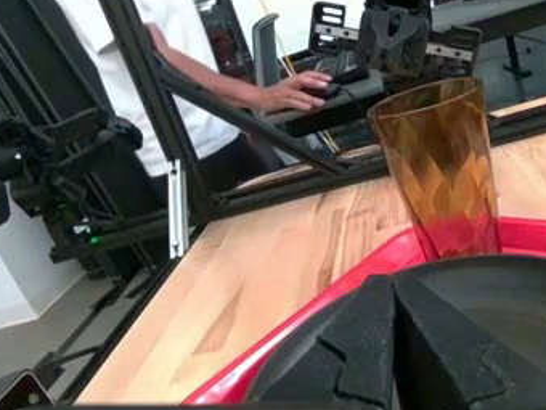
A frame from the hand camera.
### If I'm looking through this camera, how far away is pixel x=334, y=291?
45.6 centimetres

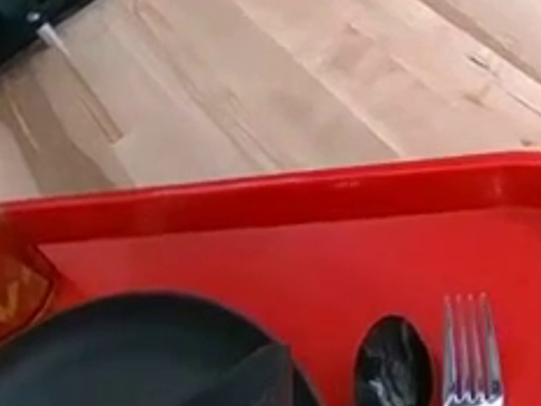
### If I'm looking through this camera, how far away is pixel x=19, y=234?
46.4 centimetres

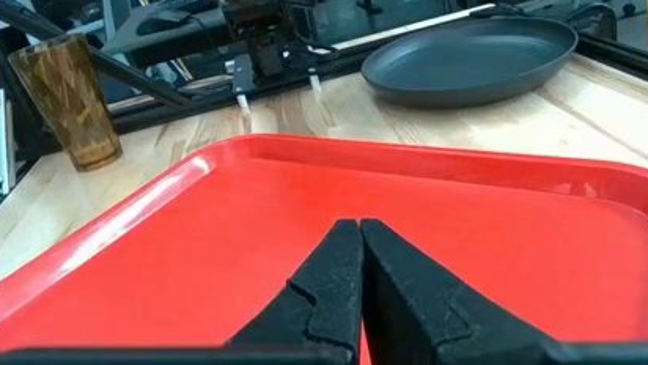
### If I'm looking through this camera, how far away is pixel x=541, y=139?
46.1 centimetres

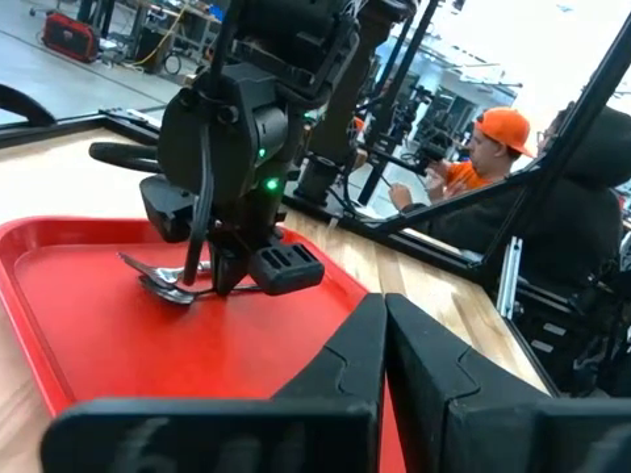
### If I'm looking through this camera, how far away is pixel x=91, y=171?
57.8 centimetres

